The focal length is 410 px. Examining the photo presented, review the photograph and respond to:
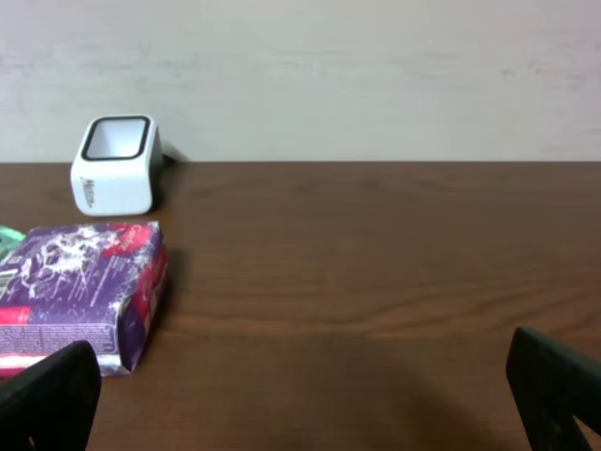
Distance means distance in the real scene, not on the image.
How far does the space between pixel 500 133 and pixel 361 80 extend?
0.723 feet

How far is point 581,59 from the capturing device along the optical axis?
0.539m

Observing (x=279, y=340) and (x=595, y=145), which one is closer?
(x=279, y=340)

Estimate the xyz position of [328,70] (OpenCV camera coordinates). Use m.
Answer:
(0.038, -0.208, 0.546)

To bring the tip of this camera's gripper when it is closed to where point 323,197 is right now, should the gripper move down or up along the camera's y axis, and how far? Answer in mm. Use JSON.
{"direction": "up", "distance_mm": 70}

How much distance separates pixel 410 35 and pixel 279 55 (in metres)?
0.170

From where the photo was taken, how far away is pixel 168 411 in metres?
0.263

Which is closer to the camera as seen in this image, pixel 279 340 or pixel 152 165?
pixel 279 340

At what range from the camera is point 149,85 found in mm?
556

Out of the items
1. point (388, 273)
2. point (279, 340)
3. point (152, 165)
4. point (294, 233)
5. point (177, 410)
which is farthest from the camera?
point (152, 165)

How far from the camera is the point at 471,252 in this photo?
1.356 ft

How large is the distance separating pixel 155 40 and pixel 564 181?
57.8 centimetres

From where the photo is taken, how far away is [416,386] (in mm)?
279

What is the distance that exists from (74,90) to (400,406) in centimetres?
57.1

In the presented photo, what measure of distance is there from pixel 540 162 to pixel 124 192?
581 millimetres

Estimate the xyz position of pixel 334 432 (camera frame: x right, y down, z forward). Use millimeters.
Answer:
(21, 128, 251)

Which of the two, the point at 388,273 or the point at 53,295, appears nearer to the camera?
the point at 53,295

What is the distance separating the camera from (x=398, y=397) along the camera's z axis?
0.271m

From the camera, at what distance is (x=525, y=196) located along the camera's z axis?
518 millimetres

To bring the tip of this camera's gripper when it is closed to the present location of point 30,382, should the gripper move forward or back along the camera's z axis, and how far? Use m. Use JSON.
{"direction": "back", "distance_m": 0.022}

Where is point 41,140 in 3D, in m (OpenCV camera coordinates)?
(-0.387, -0.126, 0.598)

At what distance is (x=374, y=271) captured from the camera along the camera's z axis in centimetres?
38.8

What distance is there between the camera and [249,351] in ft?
1.004

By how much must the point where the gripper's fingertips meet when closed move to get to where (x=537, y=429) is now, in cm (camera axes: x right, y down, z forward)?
(5.2, 0.8, -0.9)

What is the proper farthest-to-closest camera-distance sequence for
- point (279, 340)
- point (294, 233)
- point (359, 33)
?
1. point (359, 33)
2. point (294, 233)
3. point (279, 340)

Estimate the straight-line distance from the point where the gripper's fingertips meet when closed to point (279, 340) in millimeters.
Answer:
228

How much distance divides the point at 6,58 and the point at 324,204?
1.553 ft
